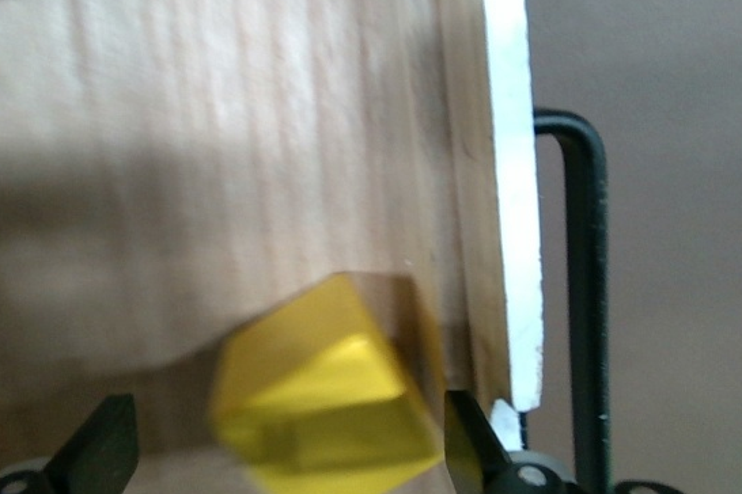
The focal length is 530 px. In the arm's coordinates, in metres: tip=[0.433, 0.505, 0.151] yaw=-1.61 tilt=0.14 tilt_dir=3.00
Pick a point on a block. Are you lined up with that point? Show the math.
Block: at (317, 405)
Where the gripper would land: (290, 400)
Offset right in the picture ≈ 0.009 m
Offset up in the picture ≈ 0.006 m
Picture right, in the arm's axes = (cos(yaw), sin(yaw)) = (cos(-1.61), sin(-1.61)) = (-0.039, -0.999)
Picture up, in the arm's axes = (-sin(yaw), cos(yaw)) = (0.999, -0.039)
Move = offset right × picture right + offset up × picture up = 0.009 × (-0.039, -0.999) + 0.006 × (0.999, -0.039) = (0.006, -0.009) m
Goal = tip + move = (0.433, 0.505) + (0.006, -0.009) = (0.439, 0.496) m
Length of the move = √(0.006² + (-0.009)²) = 0.011 m
Lined up (within 0.02 m)? 0.011 < 0.02, so yes
